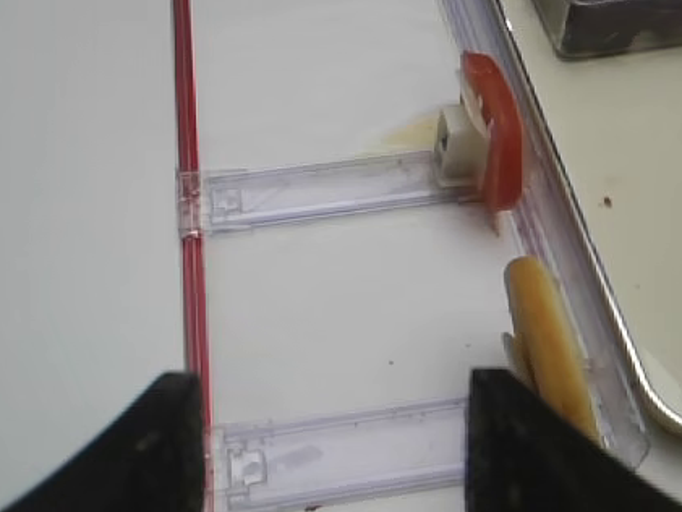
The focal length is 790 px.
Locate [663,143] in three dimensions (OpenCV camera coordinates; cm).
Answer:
(17.0, -5.9, 42.2)

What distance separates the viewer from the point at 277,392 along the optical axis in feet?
1.157

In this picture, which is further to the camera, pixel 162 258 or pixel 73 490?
pixel 162 258

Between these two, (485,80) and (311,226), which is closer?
(485,80)

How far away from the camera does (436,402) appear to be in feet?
1.145

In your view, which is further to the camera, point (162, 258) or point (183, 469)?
point (162, 258)

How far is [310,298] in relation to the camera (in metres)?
0.378

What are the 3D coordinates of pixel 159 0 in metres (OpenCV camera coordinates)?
(-0.114, -0.160, 0.495)

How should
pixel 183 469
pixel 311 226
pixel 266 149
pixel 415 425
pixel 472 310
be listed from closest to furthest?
pixel 183 469 → pixel 415 425 → pixel 472 310 → pixel 311 226 → pixel 266 149

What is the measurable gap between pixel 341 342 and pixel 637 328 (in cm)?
13.5

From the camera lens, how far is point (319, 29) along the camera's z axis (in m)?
0.477

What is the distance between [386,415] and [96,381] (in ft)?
0.429

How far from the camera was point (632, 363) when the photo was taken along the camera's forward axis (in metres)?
0.337

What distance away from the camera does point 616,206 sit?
0.401 meters

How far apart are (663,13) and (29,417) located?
38.5 centimetres

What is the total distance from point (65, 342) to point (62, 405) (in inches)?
1.23

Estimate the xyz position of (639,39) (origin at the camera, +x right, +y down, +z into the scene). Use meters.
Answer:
(0.168, -0.122, 0.452)

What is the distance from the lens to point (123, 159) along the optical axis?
1.399 ft

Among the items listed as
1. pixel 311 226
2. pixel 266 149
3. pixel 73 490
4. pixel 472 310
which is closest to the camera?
pixel 73 490

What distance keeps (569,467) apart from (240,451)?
0.267 meters

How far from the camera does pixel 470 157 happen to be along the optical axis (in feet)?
1.277

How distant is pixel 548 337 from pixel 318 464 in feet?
0.398

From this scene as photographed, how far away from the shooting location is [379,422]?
34.5cm
